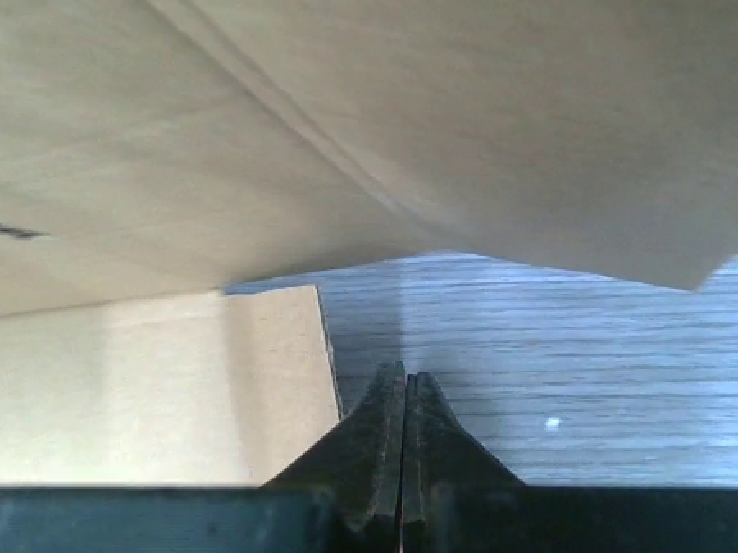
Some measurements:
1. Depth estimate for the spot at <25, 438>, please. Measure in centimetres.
Roughly 20.2 centimetres.
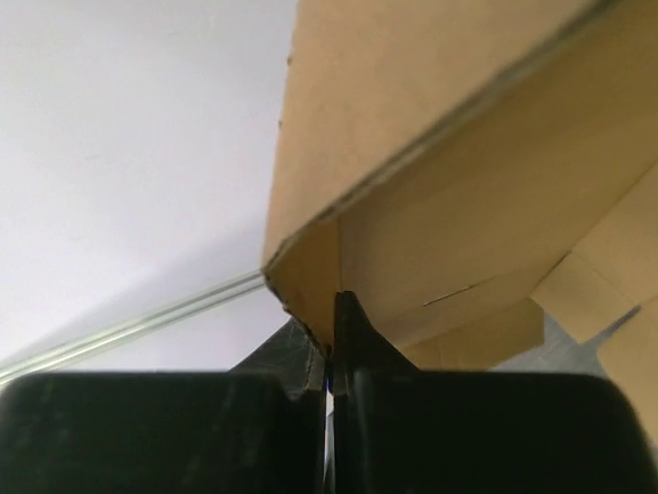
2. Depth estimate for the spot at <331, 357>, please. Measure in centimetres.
Roughly 9.5 centimetres.
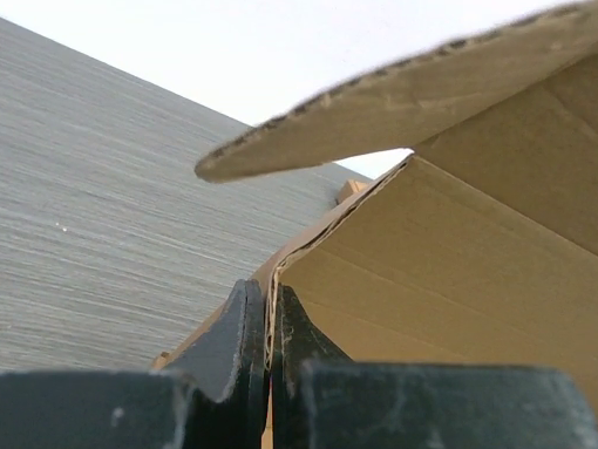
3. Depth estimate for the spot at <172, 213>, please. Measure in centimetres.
Roughly 38.2 centimetres.
